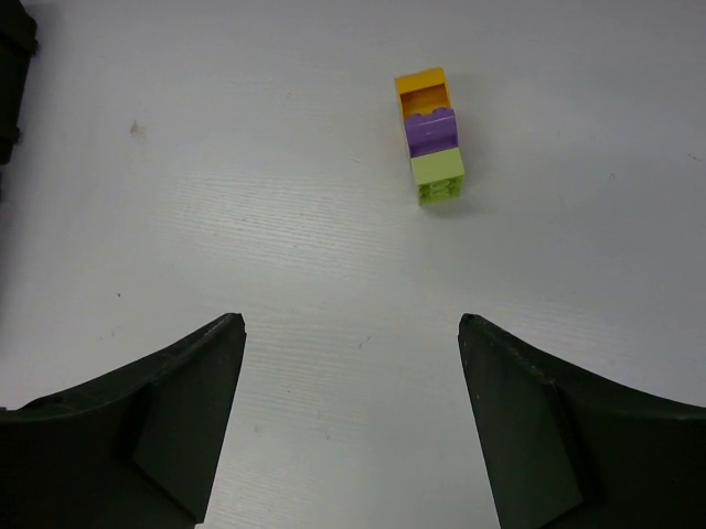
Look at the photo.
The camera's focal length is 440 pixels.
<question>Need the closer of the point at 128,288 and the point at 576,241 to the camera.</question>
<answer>For the point at 128,288 versus the point at 576,241, closer to the camera is the point at 576,241.</answer>
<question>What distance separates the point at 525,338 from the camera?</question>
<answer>The distance between the lens and the point at 525,338 is 29.6cm.</answer>
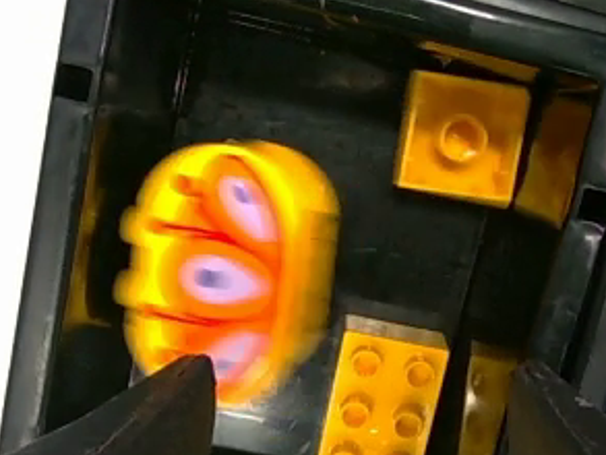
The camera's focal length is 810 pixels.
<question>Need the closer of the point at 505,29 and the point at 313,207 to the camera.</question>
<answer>For the point at 505,29 versus the point at 313,207, closer to the camera is the point at 505,29.</answer>
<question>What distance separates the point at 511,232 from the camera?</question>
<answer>The distance between the lens and the point at 511,232 is 21.5cm.</answer>
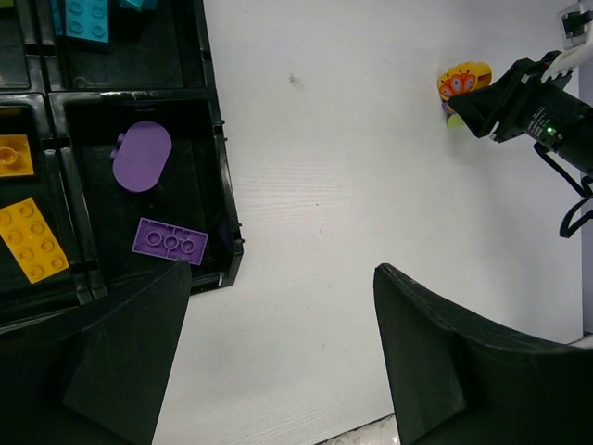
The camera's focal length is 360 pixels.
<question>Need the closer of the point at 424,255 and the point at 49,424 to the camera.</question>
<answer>For the point at 424,255 versus the point at 49,424, closer to the camera is the point at 49,424.</answer>
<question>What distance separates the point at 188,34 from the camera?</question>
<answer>The distance between the lens and the point at 188,34 is 31.4cm.</answer>
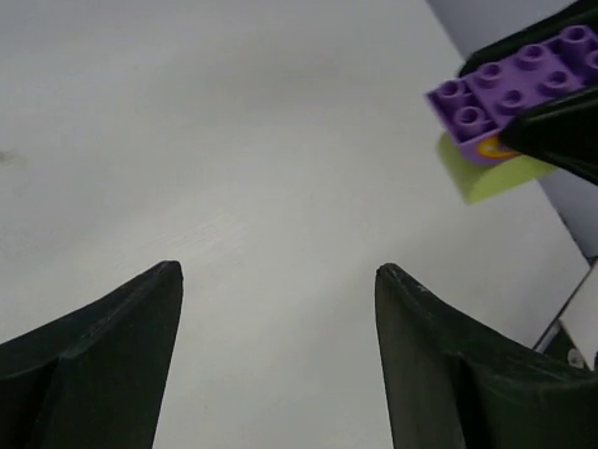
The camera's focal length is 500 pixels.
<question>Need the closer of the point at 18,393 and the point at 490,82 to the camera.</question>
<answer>For the point at 18,393 versus the point at 490,82, closer to the camera is the point at 18,393.</answer>
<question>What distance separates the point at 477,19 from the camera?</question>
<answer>The distance between the lens and the point at 477,19 is 73.8cm.</answer>
